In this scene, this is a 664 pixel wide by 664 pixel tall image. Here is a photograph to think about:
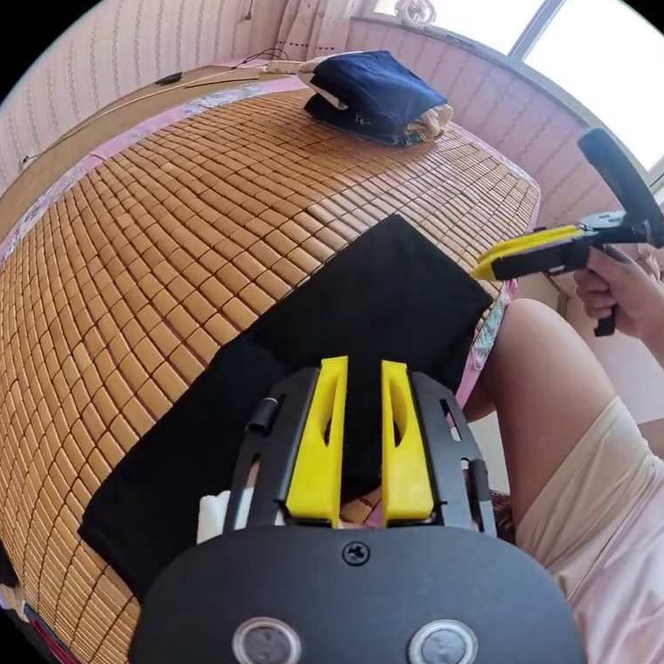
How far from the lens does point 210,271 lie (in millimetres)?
336

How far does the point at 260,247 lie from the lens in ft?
1.18

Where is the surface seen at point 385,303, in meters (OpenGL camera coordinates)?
(0.072, 0.040, -0.334)

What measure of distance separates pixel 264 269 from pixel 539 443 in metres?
0.46

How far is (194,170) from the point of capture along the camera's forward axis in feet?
1.43

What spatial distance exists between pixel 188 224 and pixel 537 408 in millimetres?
626

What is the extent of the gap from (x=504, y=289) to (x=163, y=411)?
1.945 ft

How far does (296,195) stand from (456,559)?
1.630 ft

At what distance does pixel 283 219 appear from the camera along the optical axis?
39.0 cm

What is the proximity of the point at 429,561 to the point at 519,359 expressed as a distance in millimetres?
417

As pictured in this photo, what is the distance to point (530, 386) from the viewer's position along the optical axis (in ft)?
0.97

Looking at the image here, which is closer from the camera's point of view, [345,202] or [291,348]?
[291,348]

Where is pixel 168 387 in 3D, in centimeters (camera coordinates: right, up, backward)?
(-20.0, -6.1, -26.3)

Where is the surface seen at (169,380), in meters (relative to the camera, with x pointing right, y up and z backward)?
(-0.200, -0.053, -0.267)

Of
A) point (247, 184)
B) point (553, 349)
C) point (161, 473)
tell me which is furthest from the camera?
point (247, 184)

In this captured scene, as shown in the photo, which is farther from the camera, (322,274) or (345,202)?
(345,202)

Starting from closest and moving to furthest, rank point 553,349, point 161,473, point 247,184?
point 161,473
point 553,349
point 247,184

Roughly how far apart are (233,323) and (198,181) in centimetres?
34.6

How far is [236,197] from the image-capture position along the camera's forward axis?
1.332ft

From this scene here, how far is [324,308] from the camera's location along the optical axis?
322mm

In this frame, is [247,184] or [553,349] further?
[247,184]

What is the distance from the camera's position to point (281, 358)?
291mm

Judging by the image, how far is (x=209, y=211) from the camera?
15.19 inches
